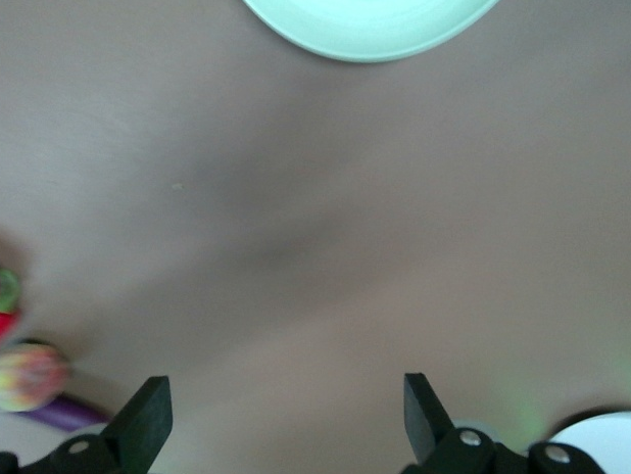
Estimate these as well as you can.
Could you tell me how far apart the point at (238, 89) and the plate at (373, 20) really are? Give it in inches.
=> 4.5 in
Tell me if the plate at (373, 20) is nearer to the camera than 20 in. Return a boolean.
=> True
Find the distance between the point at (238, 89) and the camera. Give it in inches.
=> 12.5 in
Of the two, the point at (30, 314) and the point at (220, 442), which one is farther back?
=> The point at (220, 442)
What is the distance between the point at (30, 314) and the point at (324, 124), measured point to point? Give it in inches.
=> 16.4 in
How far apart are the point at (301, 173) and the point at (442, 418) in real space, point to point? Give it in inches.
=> 10.5 in
